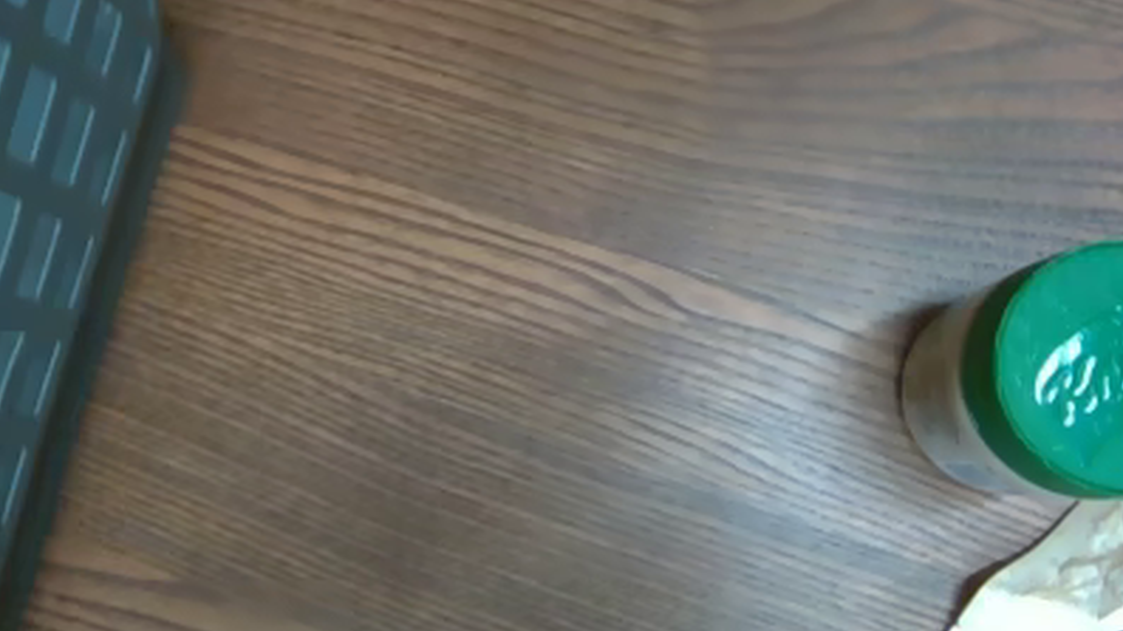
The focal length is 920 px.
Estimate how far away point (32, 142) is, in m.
0.255
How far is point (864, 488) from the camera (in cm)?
31.1
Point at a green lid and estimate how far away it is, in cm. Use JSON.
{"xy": [1113, 369], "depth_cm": 22.7}
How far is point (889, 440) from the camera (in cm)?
31.3
